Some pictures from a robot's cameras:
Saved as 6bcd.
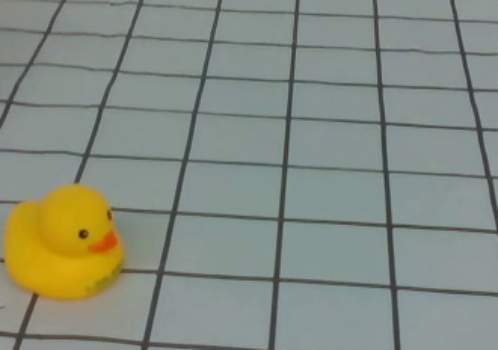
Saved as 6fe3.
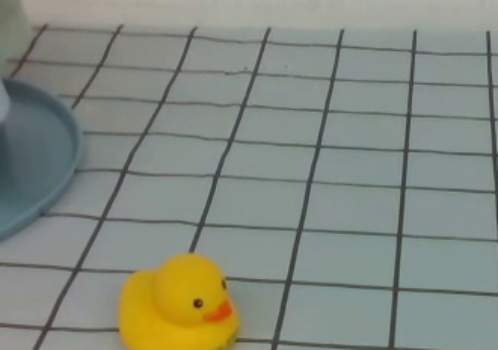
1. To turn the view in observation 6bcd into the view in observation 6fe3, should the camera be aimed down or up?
Up
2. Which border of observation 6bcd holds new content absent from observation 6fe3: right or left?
Right
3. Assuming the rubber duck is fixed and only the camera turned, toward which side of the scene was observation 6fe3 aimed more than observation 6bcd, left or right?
Left
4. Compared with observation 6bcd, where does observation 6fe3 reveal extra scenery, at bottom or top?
Top
